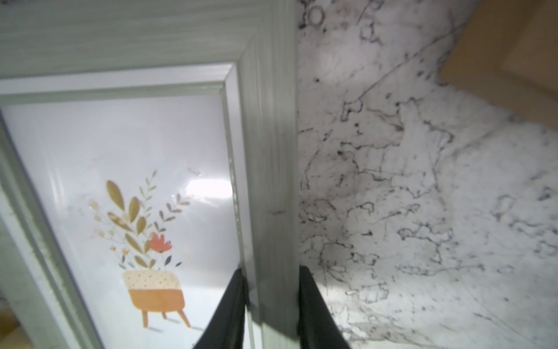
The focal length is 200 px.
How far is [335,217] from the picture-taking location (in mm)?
82

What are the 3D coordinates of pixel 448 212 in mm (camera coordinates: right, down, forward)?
(71, 16, 78)

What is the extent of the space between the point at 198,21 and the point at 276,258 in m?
0.076

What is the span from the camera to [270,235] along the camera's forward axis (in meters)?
0.070

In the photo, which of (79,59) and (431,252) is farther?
(431,252)

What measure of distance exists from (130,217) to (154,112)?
45 mm

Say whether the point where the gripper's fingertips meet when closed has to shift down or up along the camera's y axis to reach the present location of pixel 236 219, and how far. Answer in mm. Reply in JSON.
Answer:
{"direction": "up", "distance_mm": 32}

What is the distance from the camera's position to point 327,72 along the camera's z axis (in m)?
0.067

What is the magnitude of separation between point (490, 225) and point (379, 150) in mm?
55

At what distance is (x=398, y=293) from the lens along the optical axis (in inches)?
3.59

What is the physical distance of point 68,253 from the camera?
9.3 centimetres

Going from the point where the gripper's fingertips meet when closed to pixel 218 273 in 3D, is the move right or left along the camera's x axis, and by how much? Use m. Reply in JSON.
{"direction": "left", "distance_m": 0.026}

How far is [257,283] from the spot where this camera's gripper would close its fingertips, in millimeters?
20

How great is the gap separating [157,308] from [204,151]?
3.35 inches

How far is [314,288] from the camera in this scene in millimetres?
79

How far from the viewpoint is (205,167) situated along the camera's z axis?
76mm

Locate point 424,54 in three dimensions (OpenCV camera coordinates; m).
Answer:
(0.049, -0.034, 0.062)

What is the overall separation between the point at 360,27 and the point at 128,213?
0.360 ft

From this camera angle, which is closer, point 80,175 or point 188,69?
point 188,69

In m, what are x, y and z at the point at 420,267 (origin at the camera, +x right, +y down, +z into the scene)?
(0.066, 0.040, 0.086)

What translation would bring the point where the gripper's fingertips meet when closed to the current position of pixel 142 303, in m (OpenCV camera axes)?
(-0.067, 0.013, 0.005)

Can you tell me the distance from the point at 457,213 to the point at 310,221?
0.058 metres

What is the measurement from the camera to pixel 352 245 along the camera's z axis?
8.5cm

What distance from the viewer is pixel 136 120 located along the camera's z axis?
0.236ft
